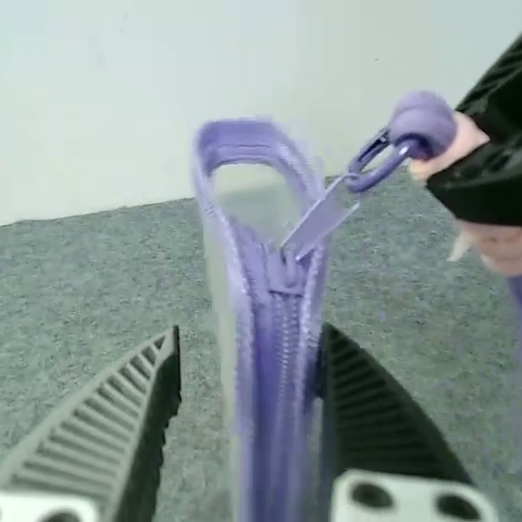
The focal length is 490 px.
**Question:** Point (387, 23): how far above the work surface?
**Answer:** 16.3 cm.

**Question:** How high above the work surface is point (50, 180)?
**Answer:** 4.3 cm.

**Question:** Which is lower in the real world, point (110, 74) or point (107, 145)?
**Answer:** Point (107, 145).

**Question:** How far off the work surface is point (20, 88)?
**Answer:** 13.9 cm.

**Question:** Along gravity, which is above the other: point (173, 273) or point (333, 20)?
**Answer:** Point (333, 20).

